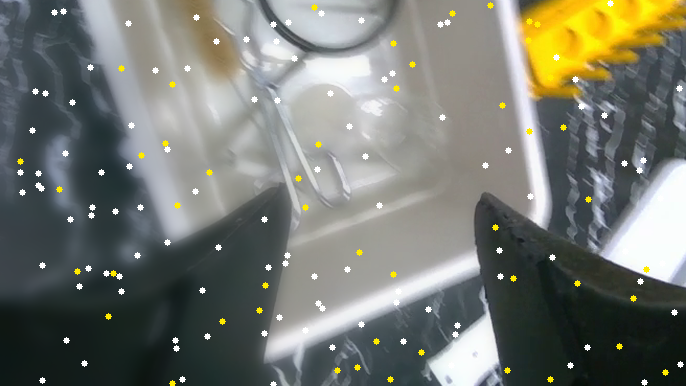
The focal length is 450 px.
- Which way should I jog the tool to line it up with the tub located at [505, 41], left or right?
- Right, judging by the image.
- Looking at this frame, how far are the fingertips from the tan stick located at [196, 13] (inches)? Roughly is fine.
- 9 inches away.
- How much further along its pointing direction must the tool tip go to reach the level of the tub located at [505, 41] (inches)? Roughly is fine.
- 5 inches along the approach axis.
